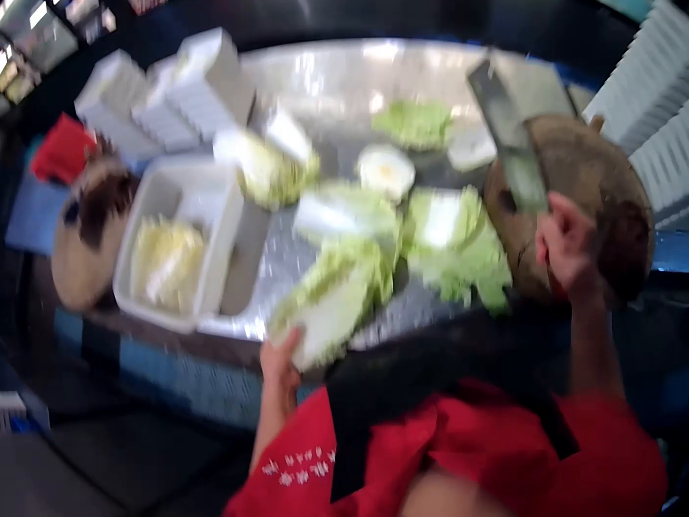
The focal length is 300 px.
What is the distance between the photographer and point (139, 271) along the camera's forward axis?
0.505 m

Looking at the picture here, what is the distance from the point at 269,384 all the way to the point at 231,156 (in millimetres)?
431

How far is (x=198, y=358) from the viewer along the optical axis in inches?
54.00

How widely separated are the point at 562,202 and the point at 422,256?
0.287m

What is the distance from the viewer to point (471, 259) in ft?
1.596

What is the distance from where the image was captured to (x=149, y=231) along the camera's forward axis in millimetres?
518

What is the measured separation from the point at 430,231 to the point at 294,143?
343 mm

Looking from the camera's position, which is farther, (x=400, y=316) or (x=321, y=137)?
(x=321, y=137)

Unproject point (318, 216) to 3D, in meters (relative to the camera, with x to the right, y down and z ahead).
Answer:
(-0.052, -0.084, 0.590)

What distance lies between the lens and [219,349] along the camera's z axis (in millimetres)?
1389

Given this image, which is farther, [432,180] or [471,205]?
[432,180]

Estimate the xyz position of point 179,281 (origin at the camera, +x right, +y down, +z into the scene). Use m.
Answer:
(-0.324, 0.046, 0.530)

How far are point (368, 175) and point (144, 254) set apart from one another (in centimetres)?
47.6

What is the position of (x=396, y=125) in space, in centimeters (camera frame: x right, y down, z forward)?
(10.4, -26.7, 56.0)

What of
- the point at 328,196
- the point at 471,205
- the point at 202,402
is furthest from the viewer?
the point at 202,402

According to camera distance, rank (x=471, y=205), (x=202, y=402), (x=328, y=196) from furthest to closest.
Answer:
(x=202, y=402) → (x=328, y=196) → (x=471, y=205)

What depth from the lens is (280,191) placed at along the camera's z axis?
1.838 ft

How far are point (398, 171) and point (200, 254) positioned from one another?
419 mm

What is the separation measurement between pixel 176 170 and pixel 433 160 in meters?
0.678

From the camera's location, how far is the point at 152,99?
1.821 ft

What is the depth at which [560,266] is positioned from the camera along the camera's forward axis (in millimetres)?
267

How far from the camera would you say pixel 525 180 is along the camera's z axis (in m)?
0.311
